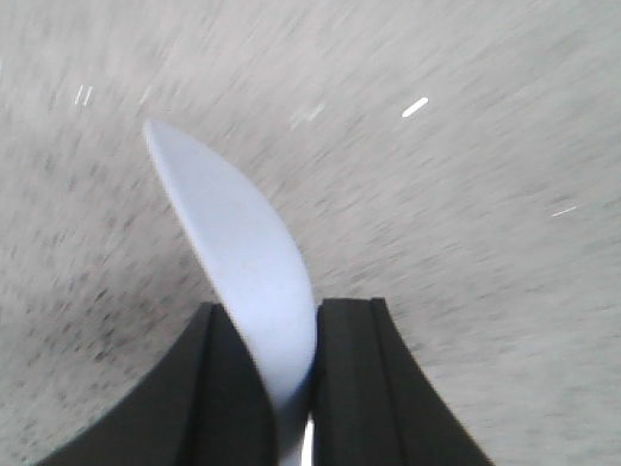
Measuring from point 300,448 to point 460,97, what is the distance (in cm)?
21.2

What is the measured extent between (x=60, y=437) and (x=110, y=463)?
18.0 centimetres

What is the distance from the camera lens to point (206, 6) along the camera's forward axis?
0.263 meters

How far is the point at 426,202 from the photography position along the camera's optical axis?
10.35 inches

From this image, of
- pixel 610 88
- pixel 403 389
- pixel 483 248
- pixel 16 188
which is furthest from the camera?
pixel 610 88

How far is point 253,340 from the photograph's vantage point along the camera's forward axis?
0.309 ft

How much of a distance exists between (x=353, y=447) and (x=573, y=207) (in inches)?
8.96

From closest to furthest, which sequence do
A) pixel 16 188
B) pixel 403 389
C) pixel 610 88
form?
pixel 403 389 → pixel 16 188 → pixel 610 88

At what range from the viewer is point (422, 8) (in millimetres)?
279

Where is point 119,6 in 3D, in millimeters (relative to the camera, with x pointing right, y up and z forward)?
(-85, 101, 256)

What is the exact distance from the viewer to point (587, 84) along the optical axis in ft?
0.932

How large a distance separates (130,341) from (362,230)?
10.6 centimetres

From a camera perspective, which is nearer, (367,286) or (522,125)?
(367,286)

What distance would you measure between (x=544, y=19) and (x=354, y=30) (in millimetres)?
95

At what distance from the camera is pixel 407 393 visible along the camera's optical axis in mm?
90

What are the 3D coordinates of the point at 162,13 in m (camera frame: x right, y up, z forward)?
(-0.067, 0.099, 0.259)

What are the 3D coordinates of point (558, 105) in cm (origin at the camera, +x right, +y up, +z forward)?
(11.7, 6.0, 28.0)

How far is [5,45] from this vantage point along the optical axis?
246mm

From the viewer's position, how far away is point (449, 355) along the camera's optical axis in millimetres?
253

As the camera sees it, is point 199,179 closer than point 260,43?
Yes

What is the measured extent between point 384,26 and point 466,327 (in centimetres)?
14.2

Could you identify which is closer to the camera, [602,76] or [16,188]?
[16,188]

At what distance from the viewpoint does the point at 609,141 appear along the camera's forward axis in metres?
0.281
